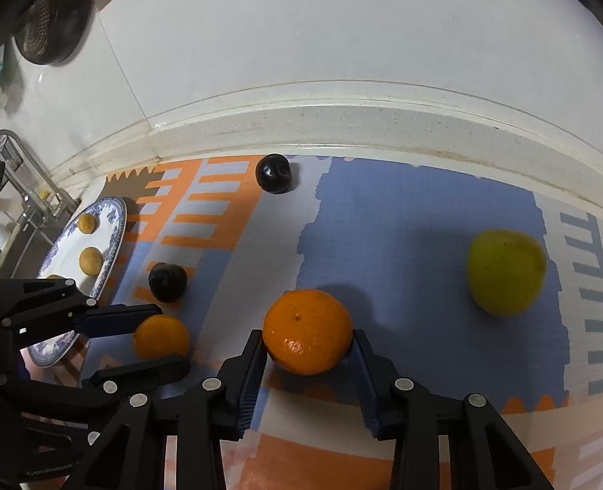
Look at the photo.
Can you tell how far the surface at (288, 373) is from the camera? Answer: 11.7 centimetres.
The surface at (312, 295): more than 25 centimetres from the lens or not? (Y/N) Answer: N.
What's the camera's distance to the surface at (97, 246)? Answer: 21.2 centimetres.
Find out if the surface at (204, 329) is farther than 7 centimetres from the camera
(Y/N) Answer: Y.
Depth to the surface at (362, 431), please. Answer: 9.3 centimetres.
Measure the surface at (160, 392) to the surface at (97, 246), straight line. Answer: 19.0 centimetres.
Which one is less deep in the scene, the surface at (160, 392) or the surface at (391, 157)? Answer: The surface at (160, 392).
